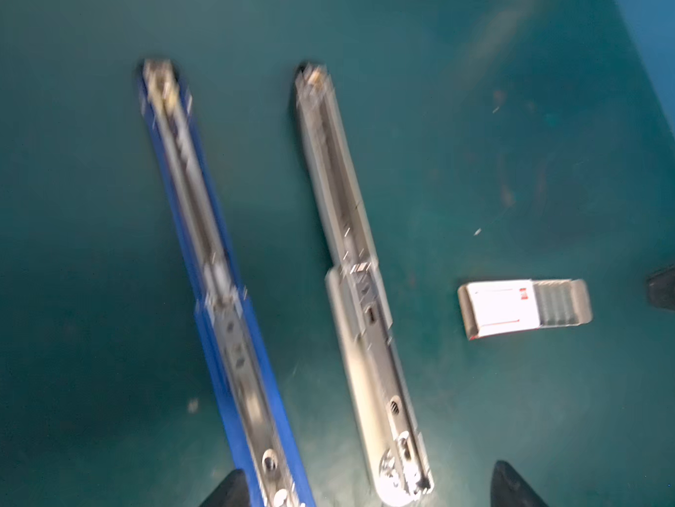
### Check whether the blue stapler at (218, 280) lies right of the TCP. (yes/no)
no

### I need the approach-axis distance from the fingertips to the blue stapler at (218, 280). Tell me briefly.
Looks like 4.1 inches.

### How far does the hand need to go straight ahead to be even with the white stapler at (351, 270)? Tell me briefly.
The white stapler at (351, 270) is 5.2 inches ahead.

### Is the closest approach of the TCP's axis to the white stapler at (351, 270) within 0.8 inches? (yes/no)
yes

